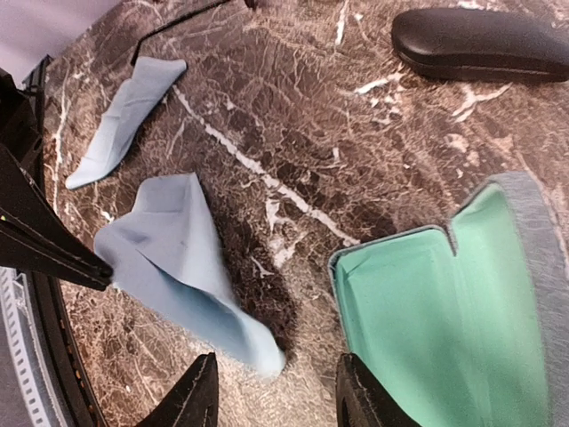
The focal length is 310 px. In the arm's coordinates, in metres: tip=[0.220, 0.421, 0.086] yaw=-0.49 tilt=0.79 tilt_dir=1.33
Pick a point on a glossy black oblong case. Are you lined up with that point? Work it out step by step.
Glossy black oblong case: pixel (484, 43)
Going straight down, the gripper lands at: (310, 344)
Offset right in the image ≈ 0.136 m
Offset up in the image ≈ 0.172 m
Image right, in the arm's axes = (cos(yaw), sin(yaw)) = (cos(-0.49), sin(-0.49)) = (0.882, -0.471)
Image up, in the arm's axes = (-sin(yaw), cos(yaw)) = (0.471, 0.882)
Move = offset right · image right + offset up · image up = 0.136 · (0.882, -0.471) + 0.172 · (0.471, 0.882) = (0.201, 0.088) m
New position = tip + move = (0.220, 0.421) + (0.201, 0.088) = (0.421, 0.509) m
Distance to move = √(0.201² + 0.088²) = 0.219 m
Lined up (within 0.02 m)? 0.219 ≥ 0.02, so no
